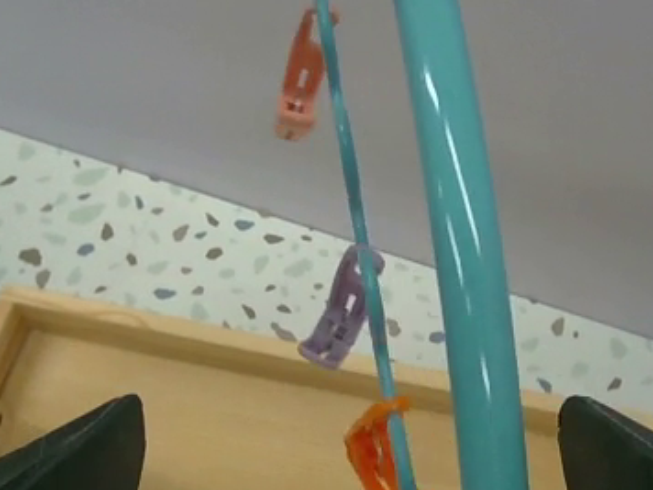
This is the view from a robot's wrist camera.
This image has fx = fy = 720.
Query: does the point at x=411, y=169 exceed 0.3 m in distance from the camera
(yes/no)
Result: Yes.
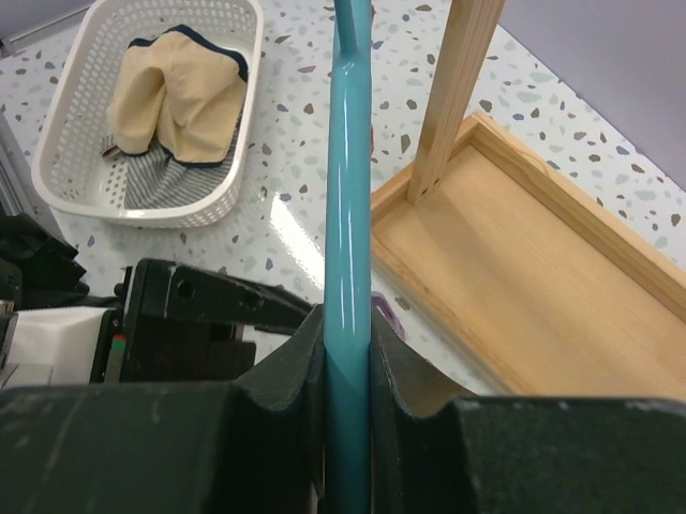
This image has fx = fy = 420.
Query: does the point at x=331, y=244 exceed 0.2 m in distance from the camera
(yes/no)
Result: No.
